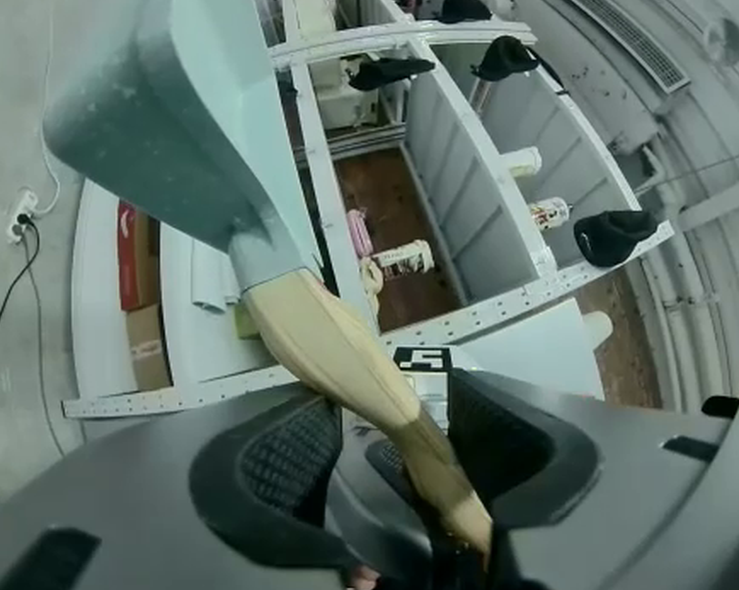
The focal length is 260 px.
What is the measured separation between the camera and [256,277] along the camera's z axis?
0.418ft

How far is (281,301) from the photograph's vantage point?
0.418 ft

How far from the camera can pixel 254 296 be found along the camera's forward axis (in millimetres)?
128

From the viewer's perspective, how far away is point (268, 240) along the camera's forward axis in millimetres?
126

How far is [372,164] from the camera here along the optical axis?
125.6cm

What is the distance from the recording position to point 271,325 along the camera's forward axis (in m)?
0.128

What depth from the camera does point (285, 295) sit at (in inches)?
5.00

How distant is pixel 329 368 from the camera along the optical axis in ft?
0.418
